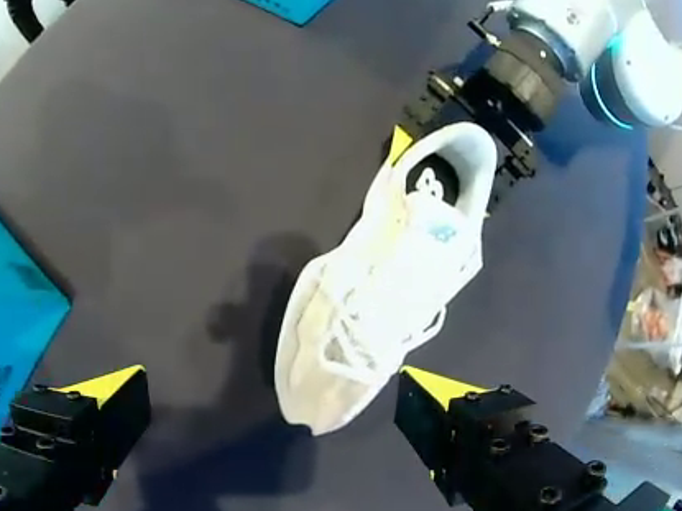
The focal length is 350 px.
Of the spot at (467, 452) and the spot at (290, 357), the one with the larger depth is the spot at (290, 357).
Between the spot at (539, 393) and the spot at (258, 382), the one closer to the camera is the spot at (258, 382).
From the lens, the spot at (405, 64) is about 0.38 m away.
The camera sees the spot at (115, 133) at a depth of 0.30 m.
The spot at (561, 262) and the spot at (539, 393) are 0.17 m apart.
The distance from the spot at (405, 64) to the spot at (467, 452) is 0.42 m.
